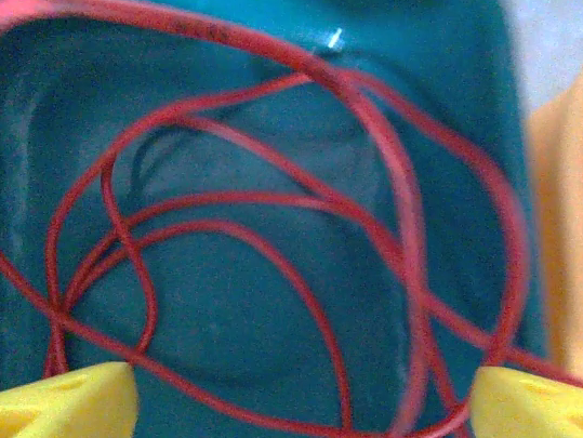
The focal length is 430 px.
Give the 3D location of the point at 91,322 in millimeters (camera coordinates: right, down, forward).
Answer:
(-69, 36, 147)

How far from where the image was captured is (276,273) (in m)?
0.16

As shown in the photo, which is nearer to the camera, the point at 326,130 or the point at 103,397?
the point at 103,397

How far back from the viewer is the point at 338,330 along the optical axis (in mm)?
155

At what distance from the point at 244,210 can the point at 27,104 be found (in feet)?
0.27

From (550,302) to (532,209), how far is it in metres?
0.03

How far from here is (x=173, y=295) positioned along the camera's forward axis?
151 millimetres

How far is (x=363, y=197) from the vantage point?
159mm

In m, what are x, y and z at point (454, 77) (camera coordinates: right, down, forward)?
(0.046, -0.040, 0.119)

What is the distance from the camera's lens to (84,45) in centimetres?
15.1

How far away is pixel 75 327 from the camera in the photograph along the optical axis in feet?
0.47

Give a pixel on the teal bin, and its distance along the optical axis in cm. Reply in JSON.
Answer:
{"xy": [232, 314], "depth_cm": 15.3}

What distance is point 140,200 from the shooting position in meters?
0.15

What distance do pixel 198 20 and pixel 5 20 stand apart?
5.8cm

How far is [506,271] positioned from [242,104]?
0.353 feet

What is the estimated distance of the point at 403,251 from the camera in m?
0.15

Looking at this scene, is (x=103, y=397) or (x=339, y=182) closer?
(x=103, y=397)

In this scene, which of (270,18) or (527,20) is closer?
(270,18)
